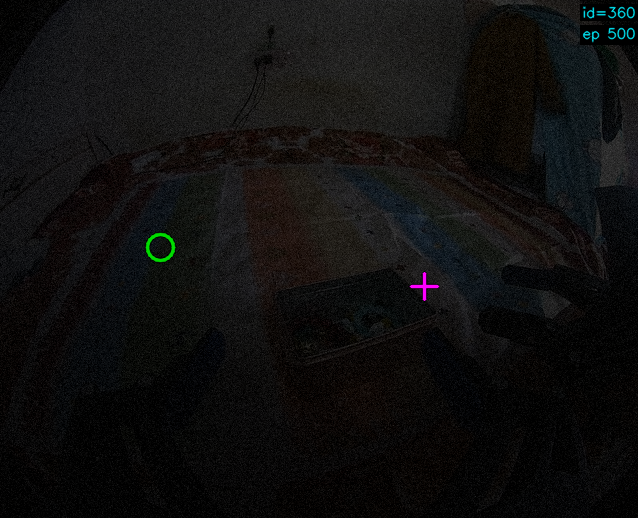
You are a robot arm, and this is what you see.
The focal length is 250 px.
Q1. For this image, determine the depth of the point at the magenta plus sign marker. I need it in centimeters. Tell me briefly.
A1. Roughly 35.1 cm from the viewpoint.

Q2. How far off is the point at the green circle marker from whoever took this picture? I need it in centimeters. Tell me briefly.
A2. Depth: 39.0 cm.

